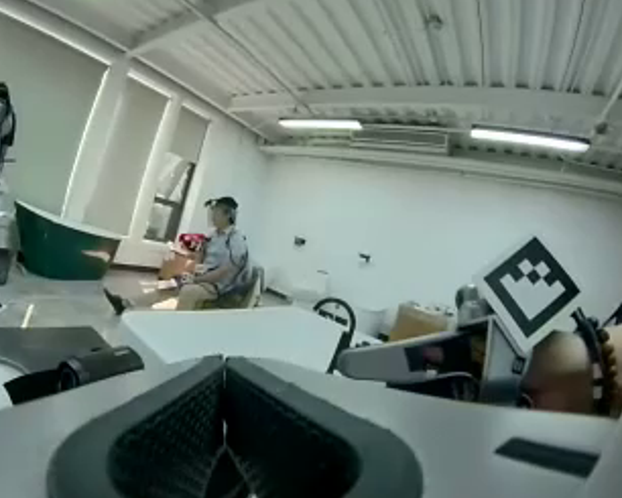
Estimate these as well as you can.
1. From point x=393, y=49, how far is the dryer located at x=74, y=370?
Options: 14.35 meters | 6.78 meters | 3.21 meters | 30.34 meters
3.21 meters
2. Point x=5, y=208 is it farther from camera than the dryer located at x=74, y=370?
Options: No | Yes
Yes
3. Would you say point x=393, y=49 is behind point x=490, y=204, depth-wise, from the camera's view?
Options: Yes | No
No
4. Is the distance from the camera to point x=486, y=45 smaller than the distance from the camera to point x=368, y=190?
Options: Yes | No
Yes
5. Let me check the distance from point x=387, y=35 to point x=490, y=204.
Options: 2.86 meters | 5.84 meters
2.86 meters
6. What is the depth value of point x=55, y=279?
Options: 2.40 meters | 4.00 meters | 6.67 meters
2.40 meters
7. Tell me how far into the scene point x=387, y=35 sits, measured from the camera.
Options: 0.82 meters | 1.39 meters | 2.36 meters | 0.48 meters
2.36 meters
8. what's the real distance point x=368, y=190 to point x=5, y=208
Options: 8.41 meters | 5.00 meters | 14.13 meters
5.00 meters
